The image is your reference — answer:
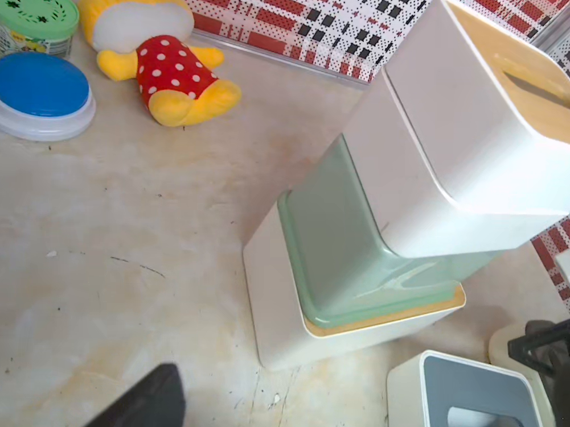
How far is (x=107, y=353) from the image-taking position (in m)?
0.352

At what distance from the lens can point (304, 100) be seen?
0.628 m

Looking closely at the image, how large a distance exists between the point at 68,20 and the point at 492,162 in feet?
1.445

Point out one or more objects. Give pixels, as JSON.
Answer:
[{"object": "bamboo lid", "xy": [543, 90]}]

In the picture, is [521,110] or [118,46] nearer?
[521,110]

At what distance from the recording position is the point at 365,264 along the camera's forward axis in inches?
10.76

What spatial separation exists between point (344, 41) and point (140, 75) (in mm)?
407

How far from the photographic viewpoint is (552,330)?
0.343 m

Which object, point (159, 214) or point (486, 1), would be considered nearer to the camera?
point (159, 214)

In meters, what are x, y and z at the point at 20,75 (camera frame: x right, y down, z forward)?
(-0.235, -0.123, 0.401)

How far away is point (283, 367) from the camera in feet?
1.261

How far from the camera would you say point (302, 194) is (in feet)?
1.133

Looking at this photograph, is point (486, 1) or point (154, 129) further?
point (486, 1)

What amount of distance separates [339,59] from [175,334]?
571 millimetres

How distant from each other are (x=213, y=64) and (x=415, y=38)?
1.063ft

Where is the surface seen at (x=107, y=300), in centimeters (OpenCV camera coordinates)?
(-14.1, 6.4, 37.0)

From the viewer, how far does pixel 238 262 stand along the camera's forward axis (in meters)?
0.433

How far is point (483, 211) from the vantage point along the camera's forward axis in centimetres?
22.2
